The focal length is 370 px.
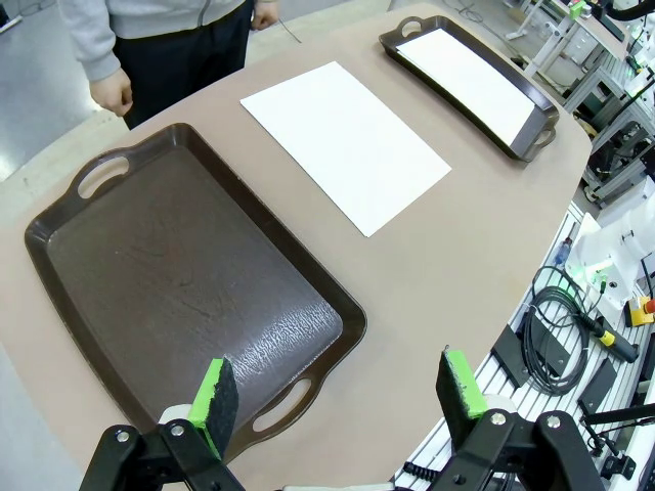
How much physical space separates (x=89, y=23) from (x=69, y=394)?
1.838 feet

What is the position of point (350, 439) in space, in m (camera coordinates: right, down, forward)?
(0.027, 0.223, 0.400)

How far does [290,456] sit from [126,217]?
36.1 cm

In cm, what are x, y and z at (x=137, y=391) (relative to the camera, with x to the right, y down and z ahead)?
(-21.6, 16.0, 36.3)

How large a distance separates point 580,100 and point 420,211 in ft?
5.934

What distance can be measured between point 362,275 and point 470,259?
17.6 cm

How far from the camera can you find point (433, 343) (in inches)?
18.38

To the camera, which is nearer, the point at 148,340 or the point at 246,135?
the point at 148,340

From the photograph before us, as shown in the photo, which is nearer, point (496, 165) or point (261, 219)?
point (261, 219)

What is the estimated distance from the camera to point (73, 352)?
1.192ft

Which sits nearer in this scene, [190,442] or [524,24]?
[190,442]

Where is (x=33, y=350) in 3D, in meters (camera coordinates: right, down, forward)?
(-0.370, 0.125, 0.348)

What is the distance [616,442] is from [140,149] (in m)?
1.131

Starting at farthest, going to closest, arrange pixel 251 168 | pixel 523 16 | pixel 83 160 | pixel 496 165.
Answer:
pixel 523 16, pixel 83 160, pixel 496 165, pixel 251 168

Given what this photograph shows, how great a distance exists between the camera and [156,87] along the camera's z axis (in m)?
0.688

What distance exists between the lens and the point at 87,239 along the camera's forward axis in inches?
16.28

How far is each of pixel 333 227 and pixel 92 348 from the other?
346 millimetres

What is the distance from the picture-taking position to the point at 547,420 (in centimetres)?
8.6

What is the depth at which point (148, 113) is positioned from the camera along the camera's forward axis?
0.755 m

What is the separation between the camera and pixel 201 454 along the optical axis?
8.1cm

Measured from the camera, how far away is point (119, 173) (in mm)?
455

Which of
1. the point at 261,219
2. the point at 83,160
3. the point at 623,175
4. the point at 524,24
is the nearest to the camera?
the point at 261,219

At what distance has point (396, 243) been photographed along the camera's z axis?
20.12 inches
